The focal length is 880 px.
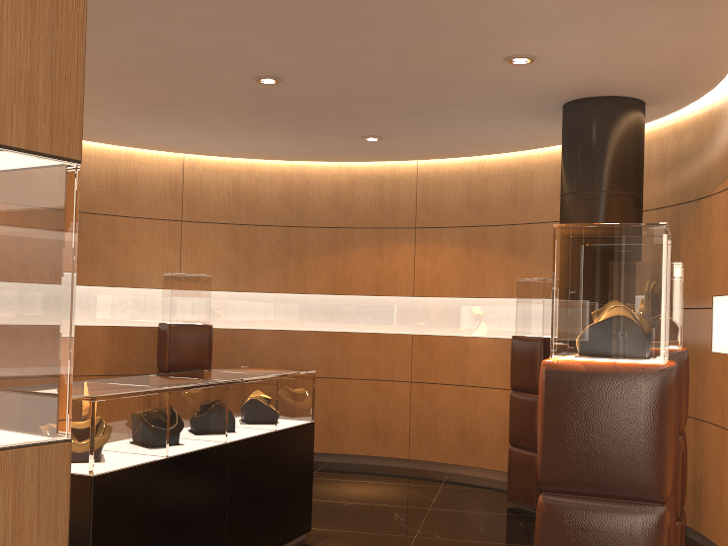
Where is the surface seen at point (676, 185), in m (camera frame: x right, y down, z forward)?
(2.50, -0.70, 7.08)

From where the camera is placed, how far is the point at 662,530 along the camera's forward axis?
3032mm

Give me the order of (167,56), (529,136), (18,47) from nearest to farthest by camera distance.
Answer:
(18,47) → (167,56) → (529,136)

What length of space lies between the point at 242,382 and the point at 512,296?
13.6 feet

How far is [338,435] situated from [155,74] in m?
4.77

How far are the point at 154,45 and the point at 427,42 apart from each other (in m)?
1.73

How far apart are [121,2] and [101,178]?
447 centimetres

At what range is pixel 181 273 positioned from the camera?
9452 millimetres

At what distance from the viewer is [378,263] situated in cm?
960

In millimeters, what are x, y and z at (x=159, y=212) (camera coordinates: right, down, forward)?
(-2189, -643, 9374)

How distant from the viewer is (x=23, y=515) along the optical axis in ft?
3.89

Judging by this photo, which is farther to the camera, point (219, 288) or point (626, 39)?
point (219, 288)

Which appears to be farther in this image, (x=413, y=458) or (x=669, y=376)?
(x=413, y=458)

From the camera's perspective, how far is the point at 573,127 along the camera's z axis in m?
6.66

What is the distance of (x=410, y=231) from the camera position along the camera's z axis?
31.2ft

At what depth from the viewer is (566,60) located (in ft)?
18.6

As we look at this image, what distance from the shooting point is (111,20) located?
512cm

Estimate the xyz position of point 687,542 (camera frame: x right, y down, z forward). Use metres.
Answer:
(2.43, 2.03, 6.56)

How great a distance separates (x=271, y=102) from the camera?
7.00 m

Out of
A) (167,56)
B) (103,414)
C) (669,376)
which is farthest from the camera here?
(167,56)

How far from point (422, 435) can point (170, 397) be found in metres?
5.07

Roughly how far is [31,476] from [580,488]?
2355 mm

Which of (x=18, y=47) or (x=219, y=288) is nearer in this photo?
(x=18, y=47)
